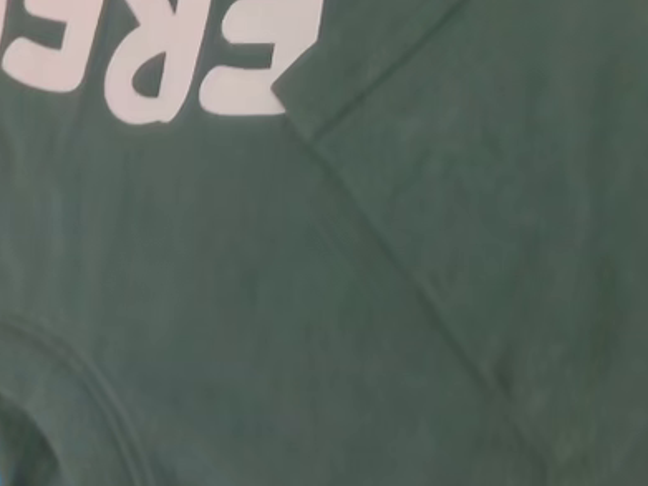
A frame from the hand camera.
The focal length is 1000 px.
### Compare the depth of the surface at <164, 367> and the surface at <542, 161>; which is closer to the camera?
The surface at <542, 161>.

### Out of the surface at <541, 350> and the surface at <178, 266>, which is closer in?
The surface at <541, 350>.

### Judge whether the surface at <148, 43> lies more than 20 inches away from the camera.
No.

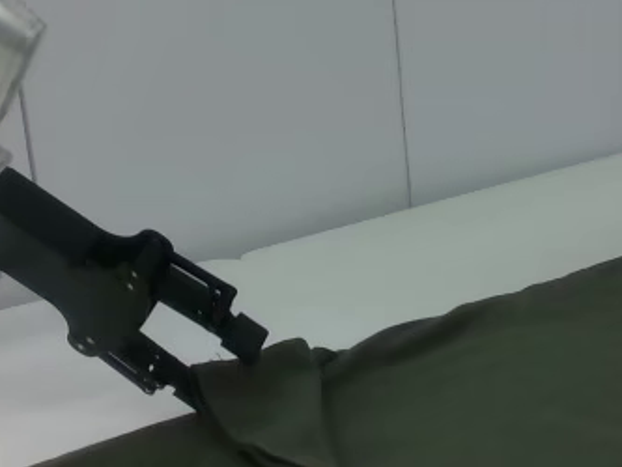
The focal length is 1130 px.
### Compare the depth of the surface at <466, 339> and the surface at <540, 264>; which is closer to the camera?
The surface at <466, 339>.

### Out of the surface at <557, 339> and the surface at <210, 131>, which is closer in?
The surface at <557, 339>.

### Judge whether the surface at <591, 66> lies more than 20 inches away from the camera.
Yes.

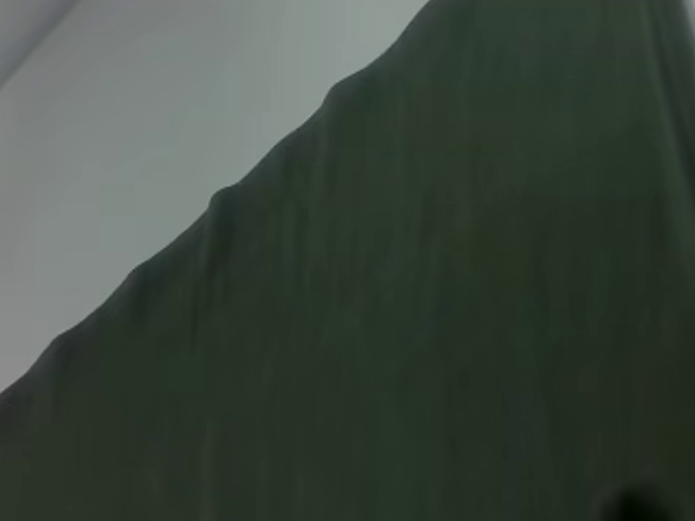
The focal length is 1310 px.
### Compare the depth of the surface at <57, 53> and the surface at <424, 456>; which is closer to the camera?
The surface at <424, 456>.

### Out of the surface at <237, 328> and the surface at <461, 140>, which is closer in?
The surface at <461, 140>.

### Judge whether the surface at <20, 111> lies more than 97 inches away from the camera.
No.

